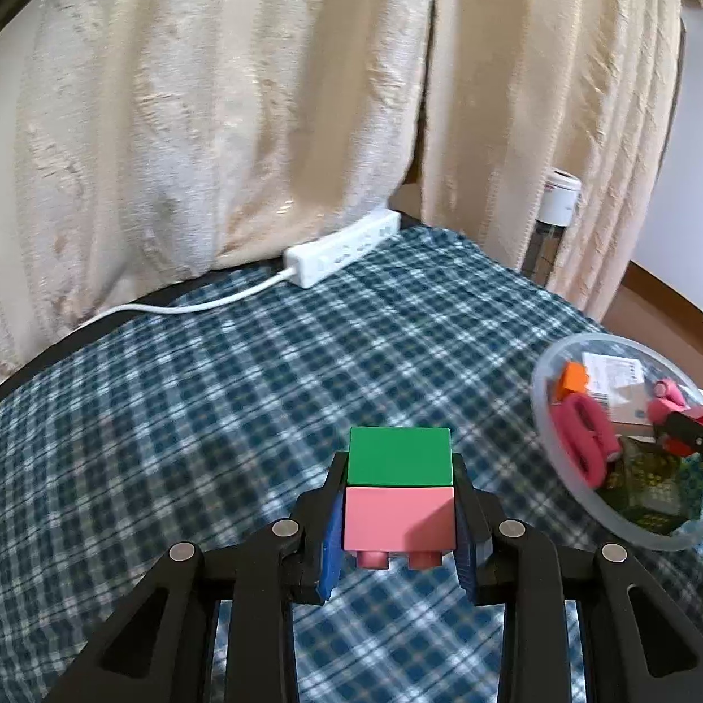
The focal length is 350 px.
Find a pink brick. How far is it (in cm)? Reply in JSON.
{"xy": [383, 520], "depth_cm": 9.2}
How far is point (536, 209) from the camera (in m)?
0.51
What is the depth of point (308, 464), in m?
0.23
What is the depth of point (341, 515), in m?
0.09
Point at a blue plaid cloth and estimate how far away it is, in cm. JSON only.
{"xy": [192, 428], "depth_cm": 24.1}
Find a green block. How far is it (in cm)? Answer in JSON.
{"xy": [383, 456], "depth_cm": 10.2}
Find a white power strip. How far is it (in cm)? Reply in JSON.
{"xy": [315, 259], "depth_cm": 36.7}
